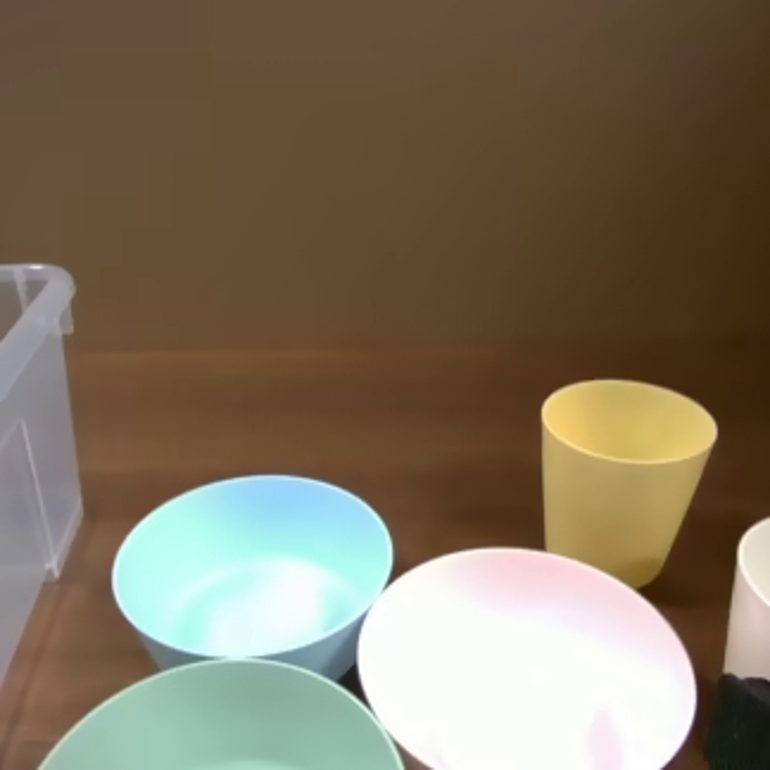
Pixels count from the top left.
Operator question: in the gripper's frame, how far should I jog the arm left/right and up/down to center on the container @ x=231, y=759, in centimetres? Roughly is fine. Left: 5 cm and down: 16 cm
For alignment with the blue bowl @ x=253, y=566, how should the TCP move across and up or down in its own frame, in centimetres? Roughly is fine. Left: 6 cm and down: 16 cm
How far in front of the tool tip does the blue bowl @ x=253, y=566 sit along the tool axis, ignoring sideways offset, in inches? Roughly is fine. ~10 in
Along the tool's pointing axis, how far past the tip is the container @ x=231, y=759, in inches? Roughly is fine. ~5 in
